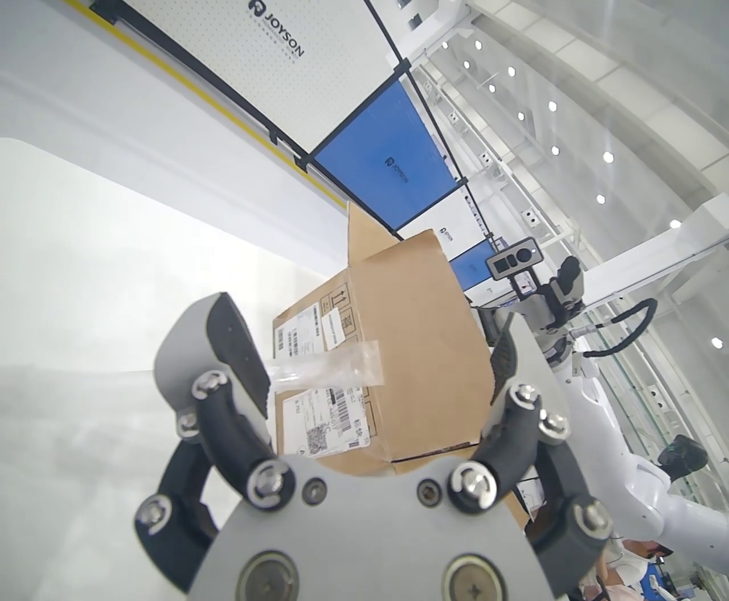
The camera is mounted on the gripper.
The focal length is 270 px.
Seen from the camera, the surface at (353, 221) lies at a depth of 40 centimetres.
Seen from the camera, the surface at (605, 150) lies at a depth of 489 centimetres.
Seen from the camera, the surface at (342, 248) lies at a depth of 234 centimetres.
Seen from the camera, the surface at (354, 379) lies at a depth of 29 centimetres.
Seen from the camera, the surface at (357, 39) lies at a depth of 170 centimetres.
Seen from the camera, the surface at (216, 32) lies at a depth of 149 centimetres.
